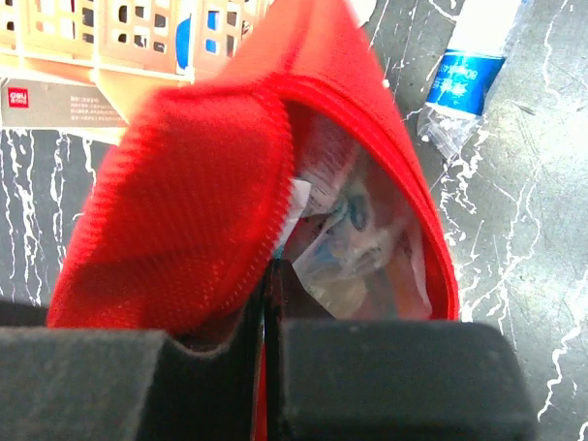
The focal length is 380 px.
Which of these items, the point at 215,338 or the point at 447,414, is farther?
the point at 215,338

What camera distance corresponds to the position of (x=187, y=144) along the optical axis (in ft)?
0.209

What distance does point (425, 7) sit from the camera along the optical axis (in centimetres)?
25.4

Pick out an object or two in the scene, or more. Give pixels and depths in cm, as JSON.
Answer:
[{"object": "blue-labelled plastic bottle", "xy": [465, 72], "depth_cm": 22.9}, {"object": "pouch", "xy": [191, 200], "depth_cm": 6.8}]

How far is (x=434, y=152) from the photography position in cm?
27.2

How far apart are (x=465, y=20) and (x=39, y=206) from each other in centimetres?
48.4

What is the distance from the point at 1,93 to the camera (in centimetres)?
23.3

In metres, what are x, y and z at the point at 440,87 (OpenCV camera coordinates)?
(0.091, -0.083, 0.238)

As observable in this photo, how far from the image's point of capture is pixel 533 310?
0.882 feet

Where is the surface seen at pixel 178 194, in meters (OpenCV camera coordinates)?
(-0.020, -0.005, 0.066)

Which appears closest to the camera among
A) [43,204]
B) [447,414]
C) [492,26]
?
[447,414]

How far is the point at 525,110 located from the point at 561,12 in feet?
0.186

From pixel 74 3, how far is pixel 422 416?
403 mm

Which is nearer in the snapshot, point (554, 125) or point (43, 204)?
point (554, 125)

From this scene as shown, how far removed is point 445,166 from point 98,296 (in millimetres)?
254

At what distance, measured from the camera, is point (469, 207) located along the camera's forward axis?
0.271 meters

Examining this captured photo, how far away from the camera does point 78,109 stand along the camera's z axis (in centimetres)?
28.3

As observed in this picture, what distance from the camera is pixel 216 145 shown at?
0.219 ft
